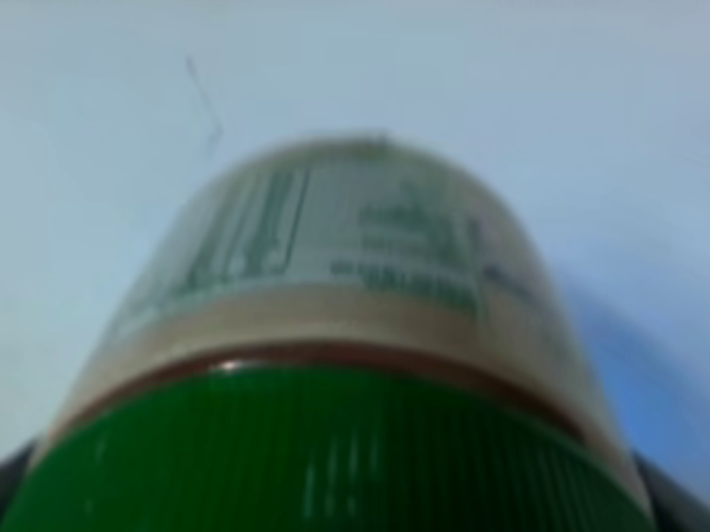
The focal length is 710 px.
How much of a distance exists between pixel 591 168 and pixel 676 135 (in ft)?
0.085

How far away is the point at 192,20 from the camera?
239 millimetres

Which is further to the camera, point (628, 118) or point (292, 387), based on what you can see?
point (628, 118)

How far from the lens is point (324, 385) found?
2.43 inches

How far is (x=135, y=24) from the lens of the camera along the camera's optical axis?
9.68 inches

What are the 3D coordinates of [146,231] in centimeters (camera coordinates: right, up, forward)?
(-9.2, 1.5, 30.6)

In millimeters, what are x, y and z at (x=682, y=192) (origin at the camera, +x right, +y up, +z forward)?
(101, 23, 222)

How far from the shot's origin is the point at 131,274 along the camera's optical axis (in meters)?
0.326

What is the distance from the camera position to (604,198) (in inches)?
9.07

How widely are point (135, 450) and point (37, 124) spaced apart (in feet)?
0.872

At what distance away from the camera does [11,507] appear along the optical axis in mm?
66

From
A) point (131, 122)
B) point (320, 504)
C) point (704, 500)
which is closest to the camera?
point (320, 504)

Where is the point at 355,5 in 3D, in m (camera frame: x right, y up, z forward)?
(0.000, 0.082, 0.218)

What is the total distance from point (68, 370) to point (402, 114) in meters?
0.262

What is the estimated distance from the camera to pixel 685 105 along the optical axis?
20.6cm

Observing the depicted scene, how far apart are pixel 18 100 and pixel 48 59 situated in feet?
0.095

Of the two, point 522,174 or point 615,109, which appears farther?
point 522,174

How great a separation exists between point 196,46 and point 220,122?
0.029 metres

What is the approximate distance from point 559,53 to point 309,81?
81 millimetres

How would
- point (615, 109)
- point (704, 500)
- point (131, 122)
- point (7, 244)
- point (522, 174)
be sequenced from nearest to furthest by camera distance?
1. point (615, 109)
2. point (522, 174)
3. point (131, 122)
4. point (704, 500)
5. point (7, 244)

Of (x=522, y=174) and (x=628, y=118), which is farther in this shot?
(x=522, y=174)

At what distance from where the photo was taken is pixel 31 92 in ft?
0.917

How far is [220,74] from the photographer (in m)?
0.247
